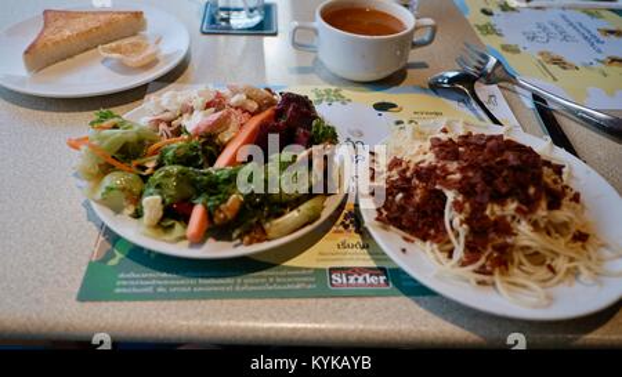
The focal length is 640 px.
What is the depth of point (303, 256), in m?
0.516
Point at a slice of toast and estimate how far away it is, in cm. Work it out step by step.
Position in the image: (78, 33)
Opposite edges: (24, 51), (143, 15)
Size in the image = √((143 − 24)² + (51 − 15)²) = 124 px
True size ≈ 14.2 cm
Depth = focal length × true size ÷ size in the image = 640 × 14.2 ÷ 124 = 73.3 cm
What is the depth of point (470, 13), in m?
0.899
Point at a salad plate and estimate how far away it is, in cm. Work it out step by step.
Position in the image: (209, 242)
Opposite edges: (68, 142), (333, 220)
Size in the image = √((333 − 68)² + (220 − 142)²) = 276 px
True size ≈ 21.4 cm
Depth = focal length × true size ÷ size in the image = 640 × 21.4 ÷ 276 = 49.6 cm
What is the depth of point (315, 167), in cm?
52.9
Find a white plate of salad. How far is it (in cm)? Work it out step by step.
Position in the image: (203, 171)
Opposite edges: (79, 174), (339, 177)
Size in the image = √((339 − 79)² + (177 − 174)²) = 260 px
True size ≈ 21.3 cm
Depth = focal length × true size ÷ size in the image = 640 × 21.3 ÷ 260 = 52.4 cm
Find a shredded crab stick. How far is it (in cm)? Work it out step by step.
Position in the image: (243, 137)
Opposite edges: (217, 166), (272, 108)
Size in the image = √((272 − 217)² + (166 − 108)²) = 80 px
True size ≈ 7.1 cm
Depth = focal length × true size ÷ size in the image = 640 × 7.1 ÷ 80 = 56.8 cm
